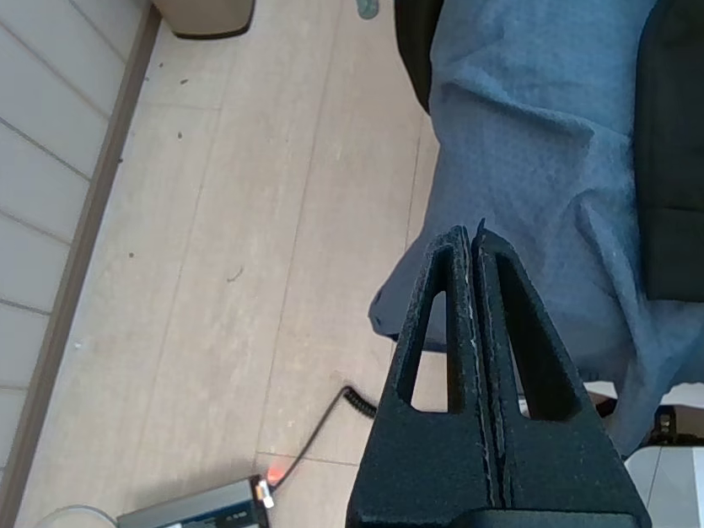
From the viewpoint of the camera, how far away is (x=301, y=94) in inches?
31.98

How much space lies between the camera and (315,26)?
2.750 ft

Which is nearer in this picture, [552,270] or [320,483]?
[552,270]

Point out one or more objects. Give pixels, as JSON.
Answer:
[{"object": "cable", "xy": [320, 425]}]

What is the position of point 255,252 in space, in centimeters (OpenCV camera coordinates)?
(-12.7, -1.5, 76.1)

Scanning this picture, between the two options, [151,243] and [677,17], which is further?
[151,243]

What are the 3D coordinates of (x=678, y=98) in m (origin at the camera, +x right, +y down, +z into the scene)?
(0.209, -0.107, 0.327)

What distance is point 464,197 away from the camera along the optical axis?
1.244 feet

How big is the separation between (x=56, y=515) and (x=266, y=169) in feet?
1.651

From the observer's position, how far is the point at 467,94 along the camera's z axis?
0.389m

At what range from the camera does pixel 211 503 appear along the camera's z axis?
2.156 ft

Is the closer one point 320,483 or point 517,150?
point 517,150

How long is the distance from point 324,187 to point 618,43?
1.552 ft

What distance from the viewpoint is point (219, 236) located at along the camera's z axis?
773 millimetres

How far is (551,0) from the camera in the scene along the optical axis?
376 millimetres

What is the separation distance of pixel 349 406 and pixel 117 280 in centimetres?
35.5

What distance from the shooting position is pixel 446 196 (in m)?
0.386

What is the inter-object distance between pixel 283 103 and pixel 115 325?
0.381m
